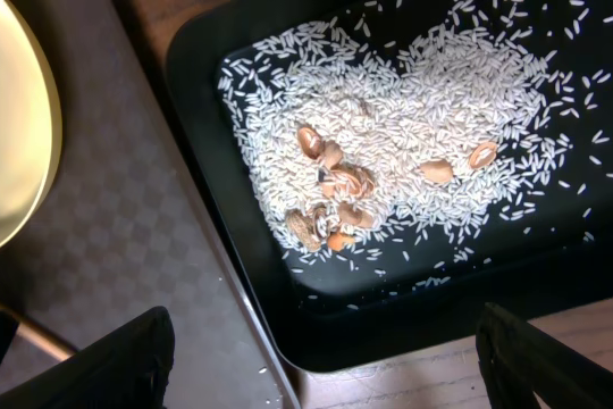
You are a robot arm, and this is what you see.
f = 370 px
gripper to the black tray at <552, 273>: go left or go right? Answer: I'm going with right.
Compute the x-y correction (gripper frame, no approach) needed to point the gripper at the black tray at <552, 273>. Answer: Move 5.2 inches to the right and 2.0 inches down.
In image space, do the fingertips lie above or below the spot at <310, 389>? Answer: The fingertips appear above the spot at <310, 389> in the photo.
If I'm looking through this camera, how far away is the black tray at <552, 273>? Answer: Maybe 8.2 inches.
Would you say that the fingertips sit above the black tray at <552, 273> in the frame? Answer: No.
